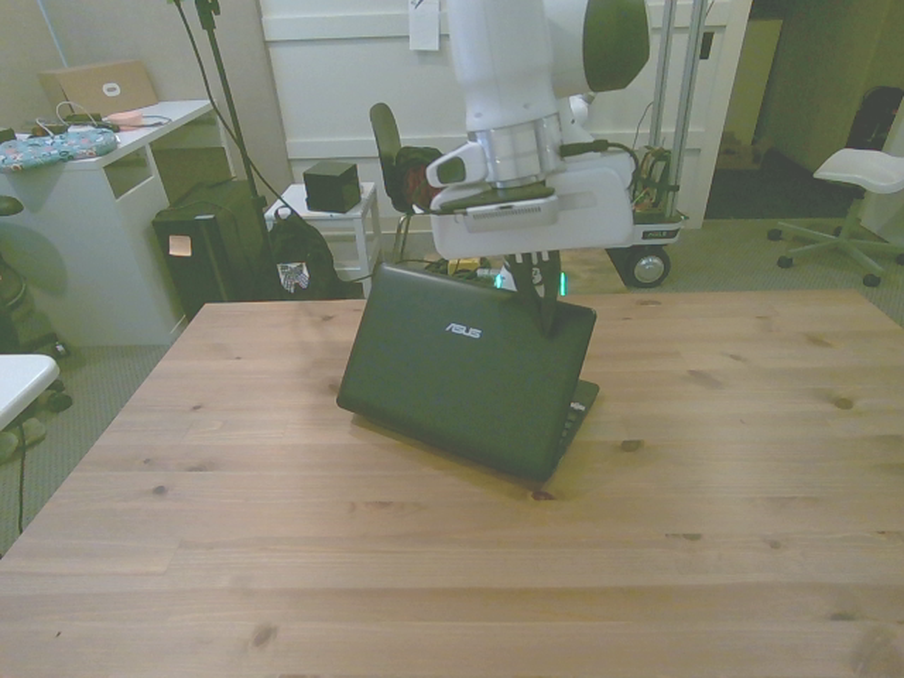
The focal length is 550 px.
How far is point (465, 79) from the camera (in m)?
0.47
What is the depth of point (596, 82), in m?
0.53
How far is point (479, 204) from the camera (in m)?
0.54
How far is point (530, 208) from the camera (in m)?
0.52
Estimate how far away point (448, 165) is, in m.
0.51
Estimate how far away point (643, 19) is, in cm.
48.7
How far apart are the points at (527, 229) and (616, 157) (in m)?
0.10
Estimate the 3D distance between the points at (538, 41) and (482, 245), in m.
0.19
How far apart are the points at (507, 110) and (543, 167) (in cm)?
5.7
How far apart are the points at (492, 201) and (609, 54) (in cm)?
16.5
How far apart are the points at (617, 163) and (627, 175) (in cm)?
1.6
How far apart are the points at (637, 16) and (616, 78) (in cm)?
5.2
